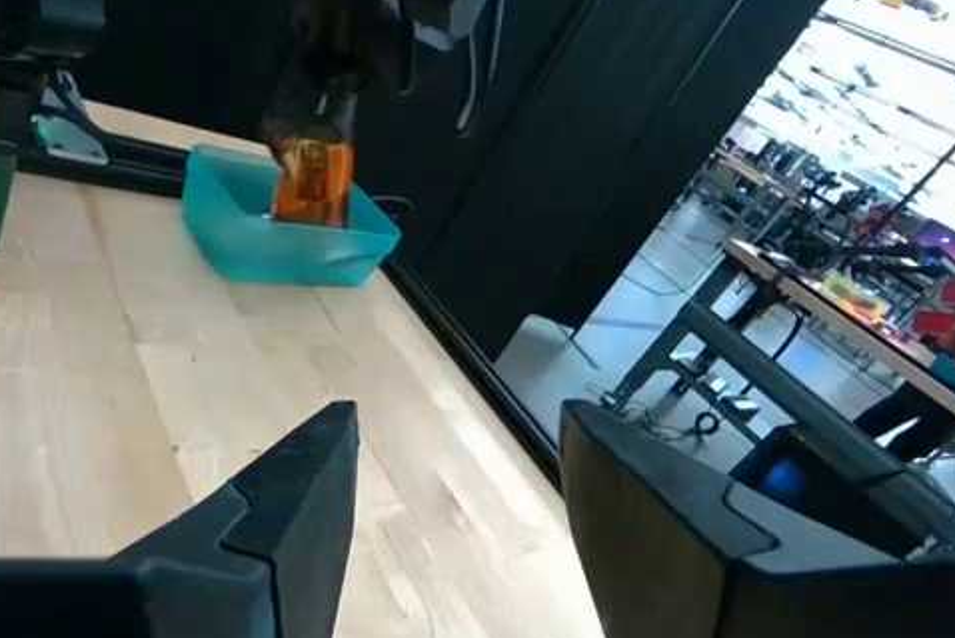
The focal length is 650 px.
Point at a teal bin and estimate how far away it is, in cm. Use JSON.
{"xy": [258, 249], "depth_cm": 54.5}
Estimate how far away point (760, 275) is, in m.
2.499
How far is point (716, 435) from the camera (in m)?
2.960
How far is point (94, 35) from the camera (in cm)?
48.6
